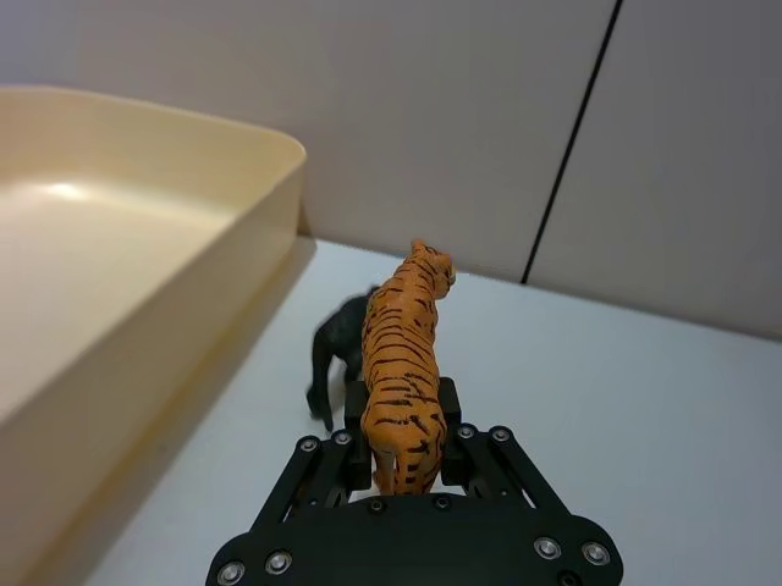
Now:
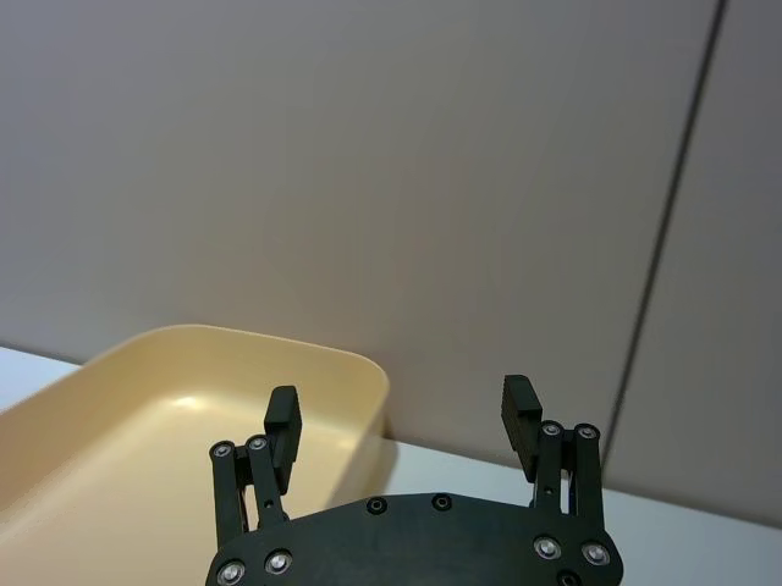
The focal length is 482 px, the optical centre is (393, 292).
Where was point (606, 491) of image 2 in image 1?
[528, 286]
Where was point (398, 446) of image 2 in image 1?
[317, 243]
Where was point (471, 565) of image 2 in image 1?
on the gripper
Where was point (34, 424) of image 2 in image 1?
out of view
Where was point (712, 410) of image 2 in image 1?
[642, 197]
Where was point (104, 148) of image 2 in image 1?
out of view
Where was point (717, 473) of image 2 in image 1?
[635, 265]
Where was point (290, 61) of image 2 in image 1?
out of view
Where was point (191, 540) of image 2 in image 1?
[64, 312]
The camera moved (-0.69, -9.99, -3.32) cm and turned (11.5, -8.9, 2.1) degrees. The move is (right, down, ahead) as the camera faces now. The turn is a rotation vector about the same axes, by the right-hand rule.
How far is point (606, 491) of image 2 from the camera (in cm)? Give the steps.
In image 1: (528, 286)
Lens distortion: small
Without the rotation = (528, 286) rotated by (-11.5, 8.9, -2.1) degrees = (618, 380)
Shift in y = 380 − 491 = -111 px
Pixels from centre = 380 − 292 = 88 px
Depth = (focal length × move down − pixels from centre × move ahead) / shift = (482 × (-9.99) − 88 × (-3.32)) / (-111) = (-4815.18 − (-292.16)) / (-111) = -4523.02 / (-111) = 40.7 cm
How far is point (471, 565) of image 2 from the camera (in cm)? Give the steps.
In image 1: it moves with the camera, so can't triangulate
Estimated depth ≈ 10.0 cm
